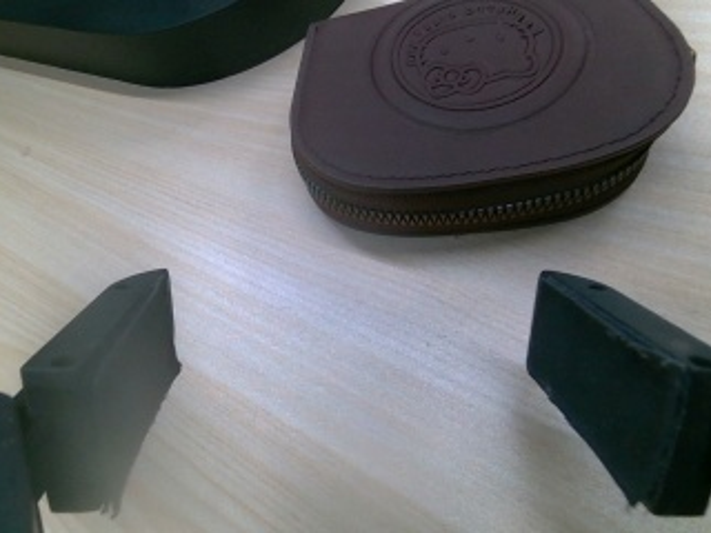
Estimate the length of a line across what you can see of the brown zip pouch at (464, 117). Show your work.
True span ≈ 10.0 cm
Endpoints: (292, 117), (676, 117)
Apparent span = 676 - 292 = 384 px
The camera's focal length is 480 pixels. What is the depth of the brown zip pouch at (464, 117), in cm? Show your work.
Distance = focal length * true span / apparent span = 480 * 10.0 / 384 = 12.5 cm
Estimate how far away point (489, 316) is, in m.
0.13
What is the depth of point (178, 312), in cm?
16.2
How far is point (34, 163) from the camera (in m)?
0.22
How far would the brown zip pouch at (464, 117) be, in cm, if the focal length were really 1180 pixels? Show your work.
Distance = focal length * true span / apparent span = 1180 * 10.0 / 384 = 30.7 cm
